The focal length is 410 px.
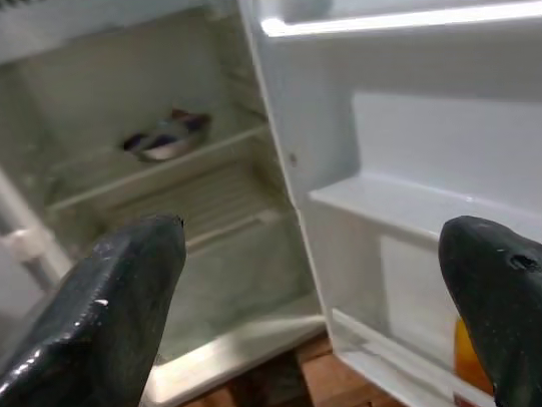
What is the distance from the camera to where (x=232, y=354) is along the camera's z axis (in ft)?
2.680

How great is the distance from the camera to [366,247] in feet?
1.915

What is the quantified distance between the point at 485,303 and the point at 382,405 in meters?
0.805

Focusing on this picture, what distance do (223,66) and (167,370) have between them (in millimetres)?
617

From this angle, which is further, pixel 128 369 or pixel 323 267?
pixel 323 267

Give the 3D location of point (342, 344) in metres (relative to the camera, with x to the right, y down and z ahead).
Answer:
(0.117, 0.232, 0.661)

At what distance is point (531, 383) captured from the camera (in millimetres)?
66

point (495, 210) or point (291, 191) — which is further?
point (291, 191)

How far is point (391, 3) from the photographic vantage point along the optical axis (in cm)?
31.4

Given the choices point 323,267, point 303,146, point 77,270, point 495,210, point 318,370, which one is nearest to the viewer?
point 77,270

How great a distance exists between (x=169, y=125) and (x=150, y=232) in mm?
627

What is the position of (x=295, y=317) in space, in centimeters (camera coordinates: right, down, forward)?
(5.2, 24.2, 86.0)

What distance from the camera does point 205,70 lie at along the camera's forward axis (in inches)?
33.87

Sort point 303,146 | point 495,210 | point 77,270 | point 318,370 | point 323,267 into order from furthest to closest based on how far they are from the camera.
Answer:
1. point 318,370
2. point 323,267
3. point 303,146
4. point 495,210
5. point 77,270

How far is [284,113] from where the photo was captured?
17.85 inches

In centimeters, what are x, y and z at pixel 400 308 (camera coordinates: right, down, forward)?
(20.1, 16.3, 62.1)

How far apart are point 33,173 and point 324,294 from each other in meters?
0.474

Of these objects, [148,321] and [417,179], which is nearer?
[148,321]

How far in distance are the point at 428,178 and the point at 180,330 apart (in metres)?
0.575

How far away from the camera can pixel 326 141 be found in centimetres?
48.7

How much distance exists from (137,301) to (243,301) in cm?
78.2

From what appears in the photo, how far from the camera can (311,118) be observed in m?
0.468

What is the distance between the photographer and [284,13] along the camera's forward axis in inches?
15.58
